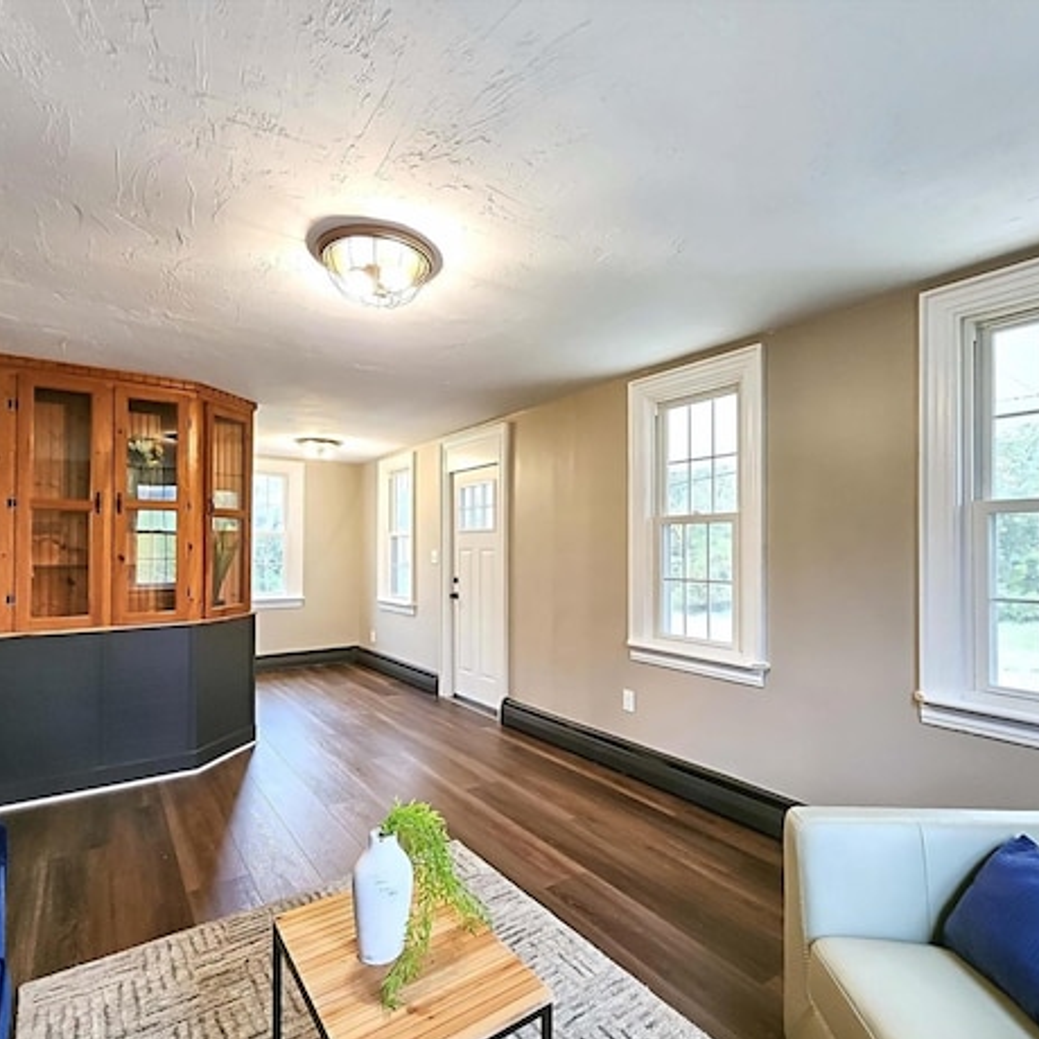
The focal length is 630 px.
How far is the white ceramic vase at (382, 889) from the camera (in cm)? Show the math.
Opposite edges: (379, 828), (379, 966)
True size: about 28.8 cm
Size in the image = 966 - 828 = 138 px
Depth = focal length * true size / size in the image = 630 * 28.8 / 138 = 131.5 cm
